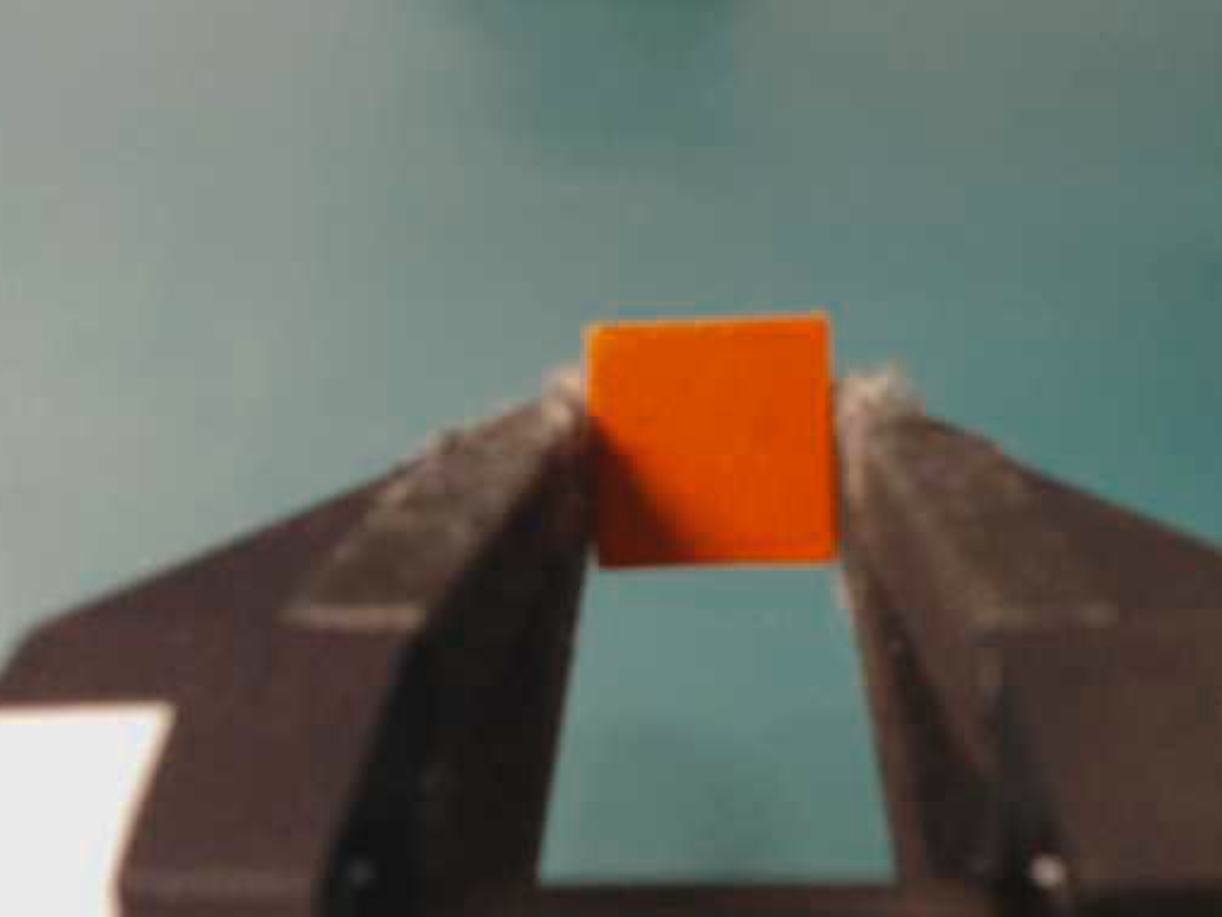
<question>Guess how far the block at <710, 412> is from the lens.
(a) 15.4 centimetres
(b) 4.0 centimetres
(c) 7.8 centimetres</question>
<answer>a</answer>
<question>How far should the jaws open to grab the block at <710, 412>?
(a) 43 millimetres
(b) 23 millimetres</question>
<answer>b</answer>
